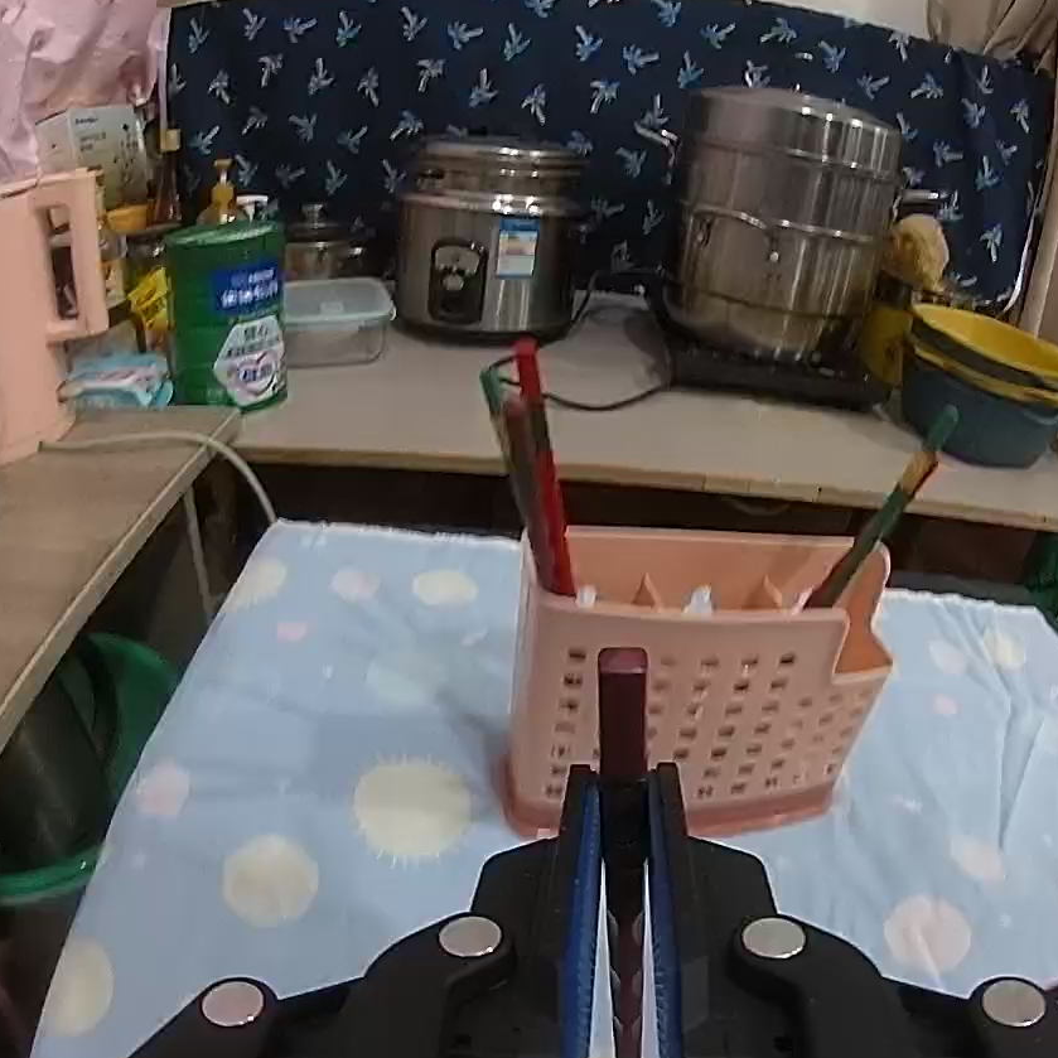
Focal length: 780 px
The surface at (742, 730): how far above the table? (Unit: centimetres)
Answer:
7.1 cm.
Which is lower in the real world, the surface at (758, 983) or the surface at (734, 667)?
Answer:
The surface at (734, 667).
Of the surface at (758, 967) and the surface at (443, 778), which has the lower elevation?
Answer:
The surface at (443, 778).
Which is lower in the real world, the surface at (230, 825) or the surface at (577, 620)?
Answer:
The surface at (230, 825).
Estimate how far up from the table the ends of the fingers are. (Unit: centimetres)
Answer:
22.3 cm.
